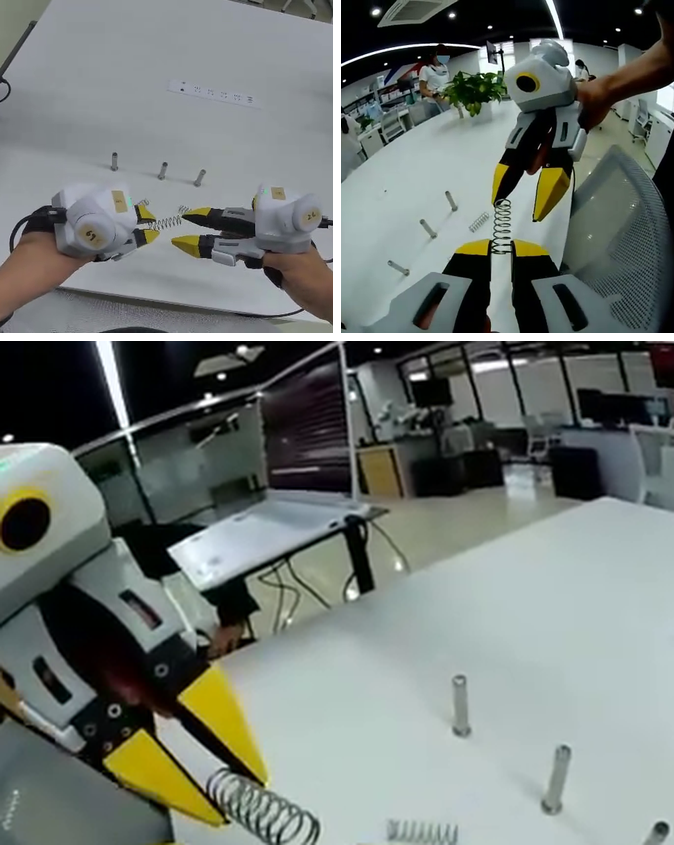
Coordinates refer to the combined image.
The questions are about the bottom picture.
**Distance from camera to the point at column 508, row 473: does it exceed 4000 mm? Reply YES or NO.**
YES.

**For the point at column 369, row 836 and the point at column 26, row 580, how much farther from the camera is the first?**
Approx. 127 mm.

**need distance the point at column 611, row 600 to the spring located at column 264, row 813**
Approx. 549 mm.

